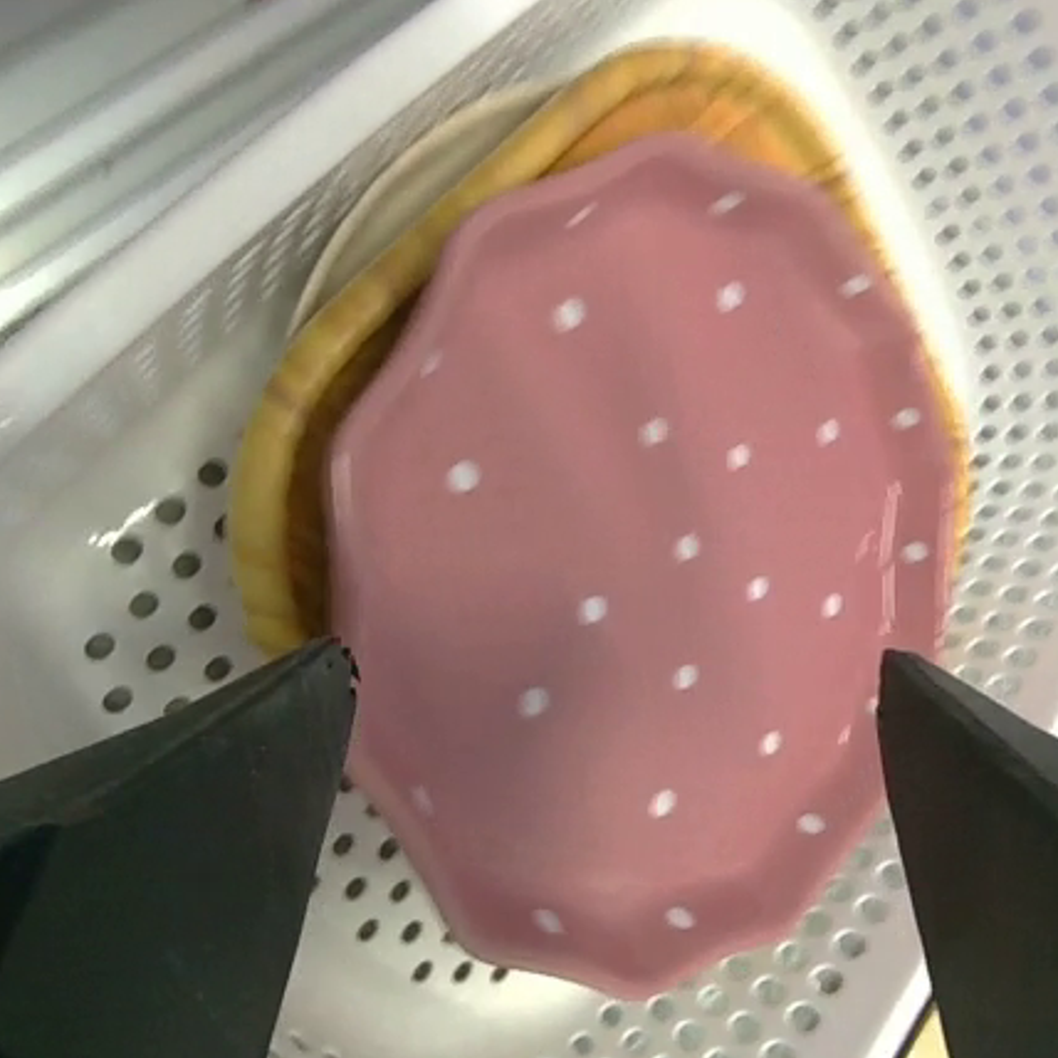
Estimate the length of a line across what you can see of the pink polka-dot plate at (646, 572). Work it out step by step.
Physical span ≈ 19.0 cm
Opposite edges: (487, 957), (770, 168)
Span in the image = √((770 - 487)² + (957 - 168)²) = 838 px
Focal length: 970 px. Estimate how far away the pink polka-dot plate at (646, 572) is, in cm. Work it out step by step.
Depth = focal length · physical span / span in the image = 970 · 19.0 / 838 = 22.0 cm
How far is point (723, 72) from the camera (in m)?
0.237
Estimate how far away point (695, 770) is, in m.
0.247
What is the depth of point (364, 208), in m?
0.197
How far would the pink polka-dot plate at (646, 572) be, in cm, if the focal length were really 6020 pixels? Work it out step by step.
Depth = focal length · physical span / span in the image = 6020 · 19.0 / 838 = 136.5 cm
